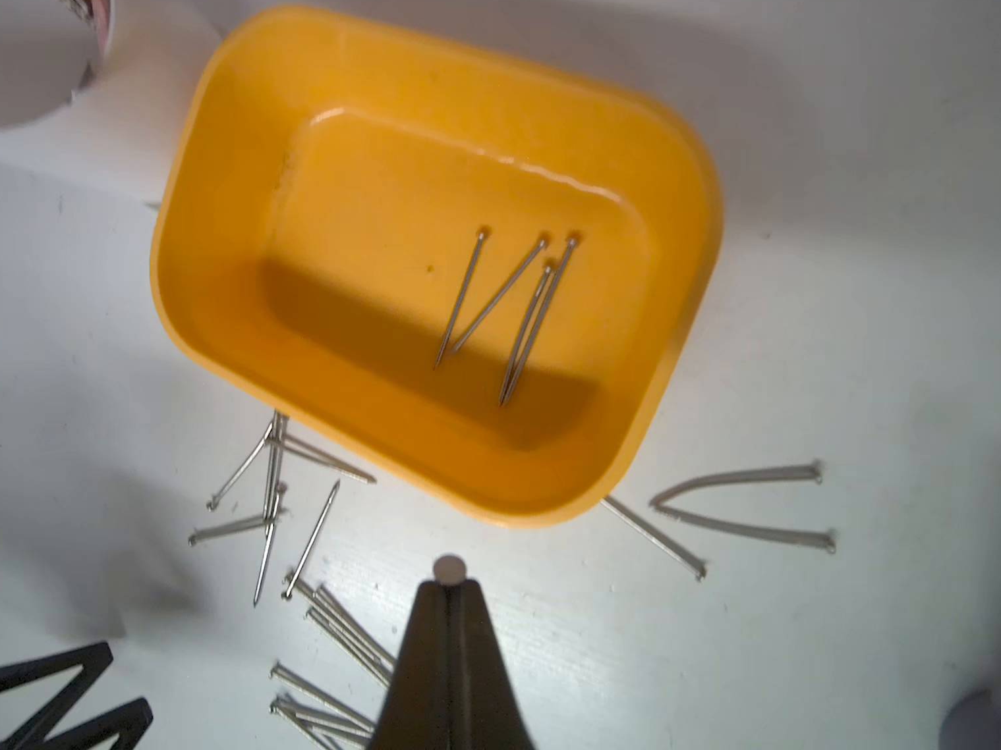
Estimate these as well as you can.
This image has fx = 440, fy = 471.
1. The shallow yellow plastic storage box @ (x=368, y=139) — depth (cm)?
Roughly 25.9 centimeters from the viewpoint.
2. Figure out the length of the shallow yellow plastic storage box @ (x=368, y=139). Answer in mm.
Estimated 241 millimeters.
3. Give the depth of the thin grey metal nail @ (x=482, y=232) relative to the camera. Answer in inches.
About 9.5 inches from the camera.
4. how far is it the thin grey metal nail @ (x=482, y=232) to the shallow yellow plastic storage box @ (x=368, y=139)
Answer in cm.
Roughly 8.7 centimeters.
